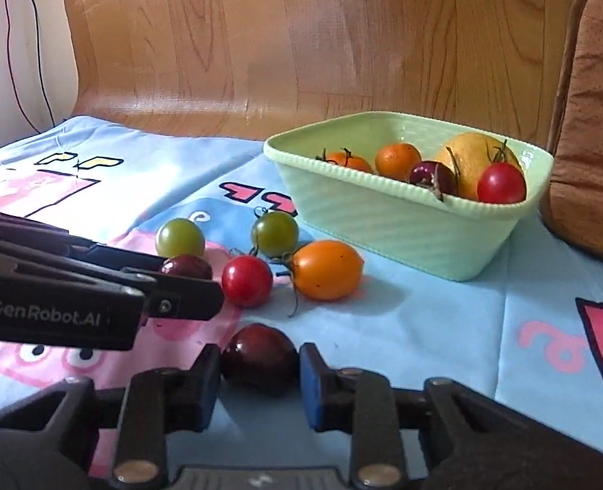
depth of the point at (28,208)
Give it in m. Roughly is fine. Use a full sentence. The point at (28,208) sits 0.31 meters from the camera.
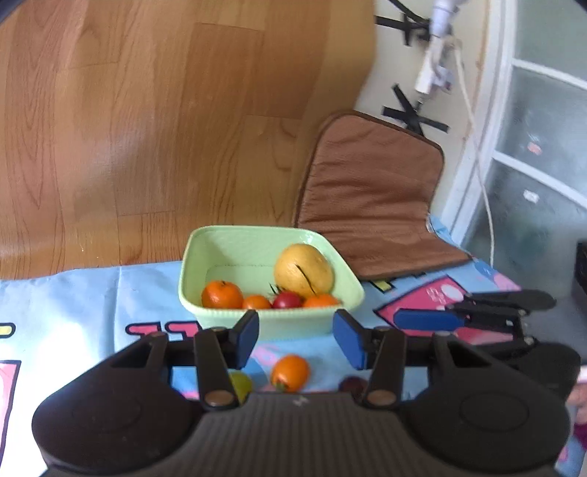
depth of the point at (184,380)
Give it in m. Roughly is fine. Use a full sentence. The point at (184,380) sits 0.19 meters from the camera.
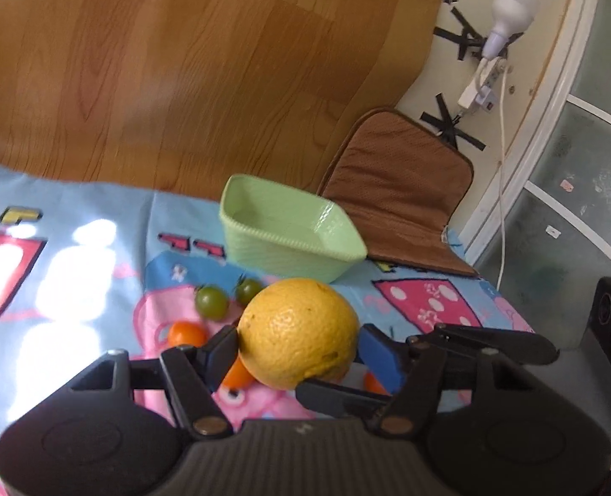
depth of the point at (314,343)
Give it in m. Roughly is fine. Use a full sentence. The point at (314,343) sits 0.13 meters from the camera.
